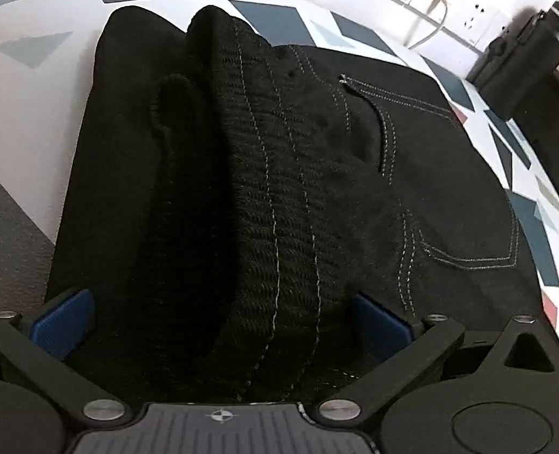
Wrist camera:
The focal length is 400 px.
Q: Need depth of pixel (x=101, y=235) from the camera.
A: Around 0.157 m
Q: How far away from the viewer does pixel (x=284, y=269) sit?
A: Around 0.130 m
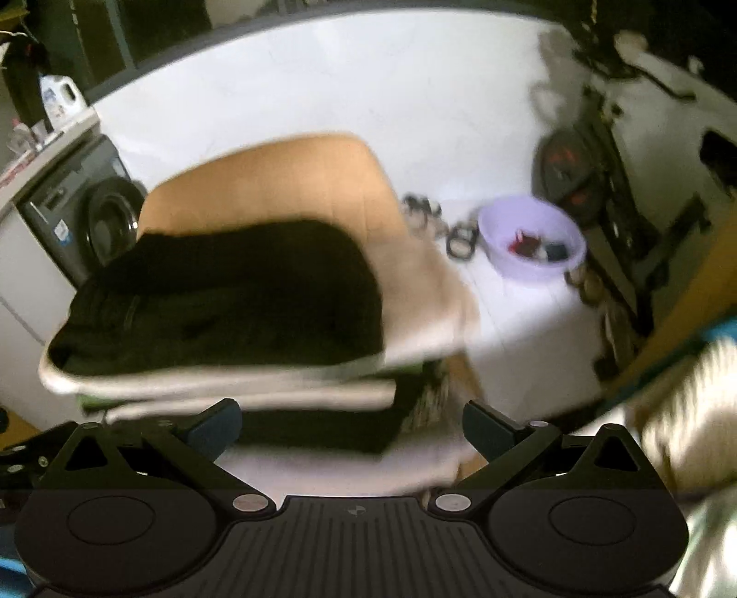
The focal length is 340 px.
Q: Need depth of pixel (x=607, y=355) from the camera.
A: Around 1.022 m
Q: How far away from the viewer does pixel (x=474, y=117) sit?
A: Around 1.337 m
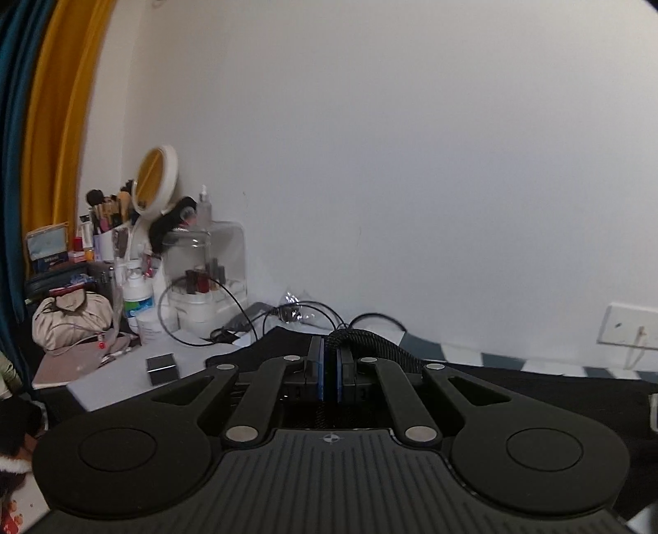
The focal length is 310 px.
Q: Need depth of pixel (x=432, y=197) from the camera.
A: Around 0.557 m
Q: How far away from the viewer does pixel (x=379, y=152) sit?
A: Around 0.575 m
